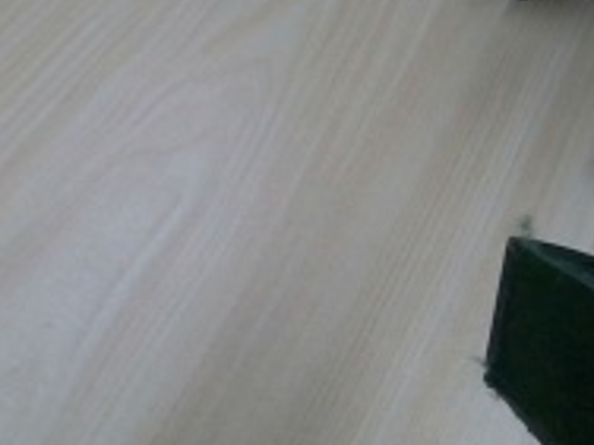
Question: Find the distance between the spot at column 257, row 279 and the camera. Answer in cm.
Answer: The spot at column 257, row 279 is at a depth of 21.8 cm.

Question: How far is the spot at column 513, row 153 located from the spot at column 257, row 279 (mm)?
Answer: The spot at column 513, row 153 and the spot at column 257, row 279 sit about 105 mm from each other.

